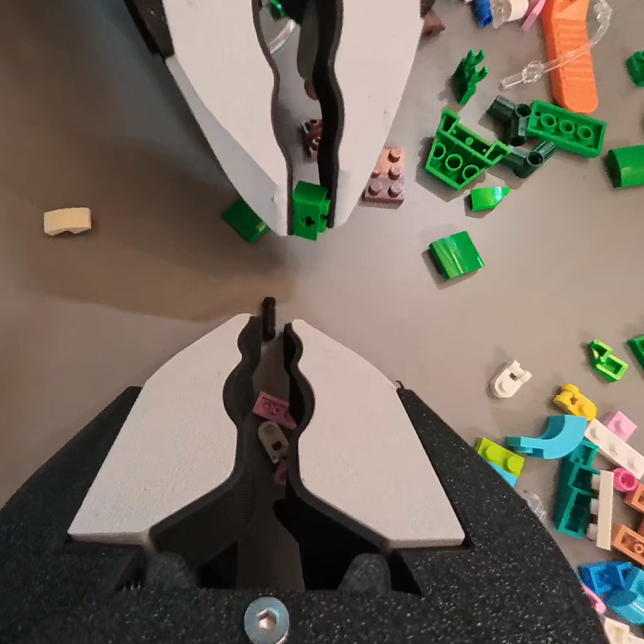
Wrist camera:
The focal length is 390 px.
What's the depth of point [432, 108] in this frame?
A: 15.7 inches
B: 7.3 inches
B
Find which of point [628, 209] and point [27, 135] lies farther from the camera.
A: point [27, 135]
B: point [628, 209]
B
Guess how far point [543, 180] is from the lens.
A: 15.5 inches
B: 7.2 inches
B
